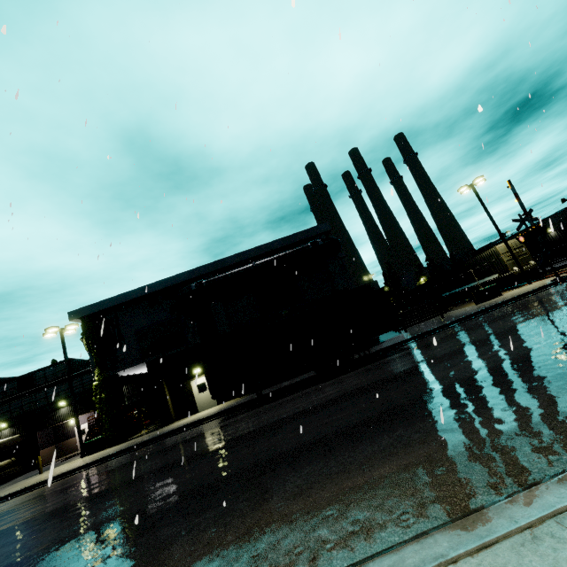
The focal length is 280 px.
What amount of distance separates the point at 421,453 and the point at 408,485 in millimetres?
818

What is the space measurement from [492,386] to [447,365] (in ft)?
10.4

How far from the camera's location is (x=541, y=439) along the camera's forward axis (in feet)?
11.8

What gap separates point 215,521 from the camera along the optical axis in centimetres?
466

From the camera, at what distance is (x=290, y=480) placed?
511 centimetres

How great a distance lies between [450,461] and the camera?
3.87 m

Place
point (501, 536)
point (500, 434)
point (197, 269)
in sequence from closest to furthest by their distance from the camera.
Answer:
point (501, 536) < point (500, 434) < point (197, 269)

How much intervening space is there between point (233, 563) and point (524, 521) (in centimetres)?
320

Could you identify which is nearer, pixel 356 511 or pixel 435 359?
pixel 356 511

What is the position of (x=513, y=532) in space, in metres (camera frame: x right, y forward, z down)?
(1.75, 2.16, 1.90)

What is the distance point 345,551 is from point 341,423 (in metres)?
4.32

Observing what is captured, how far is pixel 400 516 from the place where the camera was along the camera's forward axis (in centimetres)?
319

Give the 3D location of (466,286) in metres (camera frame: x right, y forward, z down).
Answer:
(20.41, 31.62, 0.35)

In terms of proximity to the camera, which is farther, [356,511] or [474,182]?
[474,182]

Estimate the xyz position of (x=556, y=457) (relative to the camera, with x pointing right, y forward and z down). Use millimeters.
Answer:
(3069, 3184, 1955)

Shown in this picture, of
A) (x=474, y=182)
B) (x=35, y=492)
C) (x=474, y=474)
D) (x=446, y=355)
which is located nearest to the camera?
(x=474, y=474)

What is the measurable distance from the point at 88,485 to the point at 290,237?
62.1 feet

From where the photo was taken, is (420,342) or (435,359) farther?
(420,342)

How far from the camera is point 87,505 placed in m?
8.58

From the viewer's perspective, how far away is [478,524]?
233cm

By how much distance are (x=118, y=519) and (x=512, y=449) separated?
26.0 feet

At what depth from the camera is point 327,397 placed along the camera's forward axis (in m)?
11.0

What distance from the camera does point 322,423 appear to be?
7.77 meters
